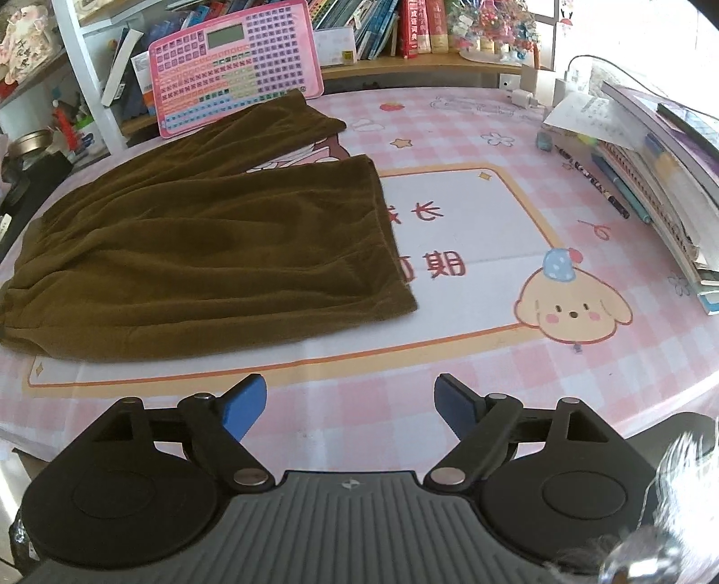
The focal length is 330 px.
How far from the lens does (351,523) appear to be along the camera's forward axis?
45mm

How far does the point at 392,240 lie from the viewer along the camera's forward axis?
0.251 m

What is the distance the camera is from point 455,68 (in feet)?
1.666

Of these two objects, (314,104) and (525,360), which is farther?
(314,104)

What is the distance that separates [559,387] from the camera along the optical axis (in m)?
0.166

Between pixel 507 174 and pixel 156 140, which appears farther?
pixel 156 140

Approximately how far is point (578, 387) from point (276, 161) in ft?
1.219

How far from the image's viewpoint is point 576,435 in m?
0.072

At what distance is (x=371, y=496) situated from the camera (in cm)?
5.2

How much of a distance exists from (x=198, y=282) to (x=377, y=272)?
134mm

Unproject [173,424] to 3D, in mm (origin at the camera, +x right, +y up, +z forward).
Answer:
(-48, -34, 78)

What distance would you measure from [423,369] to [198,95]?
1.958ft

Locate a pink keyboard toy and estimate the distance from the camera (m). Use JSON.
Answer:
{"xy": [236, 72], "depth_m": 0.474}

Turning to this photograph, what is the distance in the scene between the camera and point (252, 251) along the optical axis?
0.852 feet

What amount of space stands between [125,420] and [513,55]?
0.787 meters

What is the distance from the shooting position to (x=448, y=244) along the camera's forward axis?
0.248 m

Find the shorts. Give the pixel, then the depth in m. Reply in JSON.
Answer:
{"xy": [202, 252], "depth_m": 0.267}

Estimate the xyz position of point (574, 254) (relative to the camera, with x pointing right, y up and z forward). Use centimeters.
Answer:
(18.5, 3.7, 22.8)

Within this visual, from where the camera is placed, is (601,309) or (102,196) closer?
(601,309)
